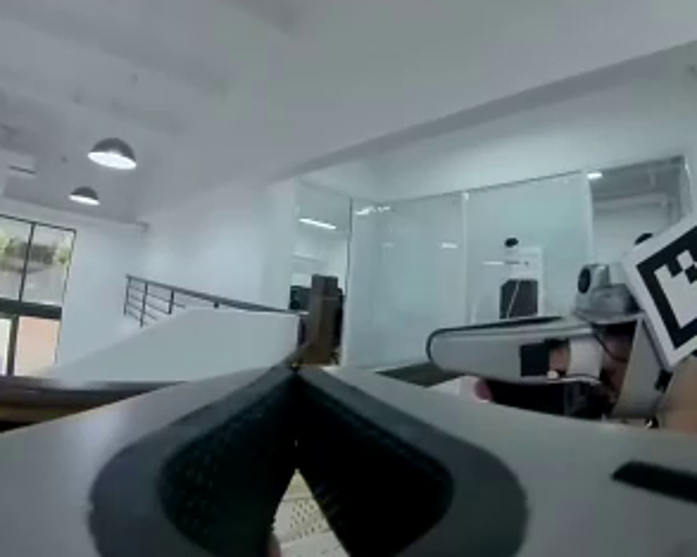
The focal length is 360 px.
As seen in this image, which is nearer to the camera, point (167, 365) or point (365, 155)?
point (167, 365)

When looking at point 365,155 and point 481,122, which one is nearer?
point 481,122

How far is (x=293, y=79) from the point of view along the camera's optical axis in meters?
2.886

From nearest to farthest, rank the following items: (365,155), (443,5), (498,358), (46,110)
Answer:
(498,358), (443,5), (365,155), (46,110)

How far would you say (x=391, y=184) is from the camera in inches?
177.13

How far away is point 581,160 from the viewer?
9.904 feet

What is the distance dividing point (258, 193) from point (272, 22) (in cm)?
178.5

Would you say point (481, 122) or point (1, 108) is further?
point (1, 108)

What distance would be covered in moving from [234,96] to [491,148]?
3.009 metres

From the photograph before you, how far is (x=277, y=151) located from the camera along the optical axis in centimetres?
299.3

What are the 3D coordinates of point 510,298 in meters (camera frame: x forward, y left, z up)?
(1.648, -0.740, -0.111)

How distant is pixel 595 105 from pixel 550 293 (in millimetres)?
1797

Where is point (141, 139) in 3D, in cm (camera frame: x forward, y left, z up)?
(477.8, 327.3, 211.4)

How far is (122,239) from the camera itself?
575.8cm

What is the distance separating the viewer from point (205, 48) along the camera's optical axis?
3138mm

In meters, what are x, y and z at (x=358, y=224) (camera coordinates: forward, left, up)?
(4.536, -0.129, 0.668)

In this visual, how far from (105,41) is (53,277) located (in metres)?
4.574

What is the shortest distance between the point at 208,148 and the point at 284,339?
285.5 cm

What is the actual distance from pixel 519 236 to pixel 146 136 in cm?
527.3

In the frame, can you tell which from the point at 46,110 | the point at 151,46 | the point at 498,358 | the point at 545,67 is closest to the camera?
the point at 498,358

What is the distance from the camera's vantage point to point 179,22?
269.0cm

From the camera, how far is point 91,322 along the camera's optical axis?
219.74 inches

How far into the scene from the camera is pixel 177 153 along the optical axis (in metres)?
4.854
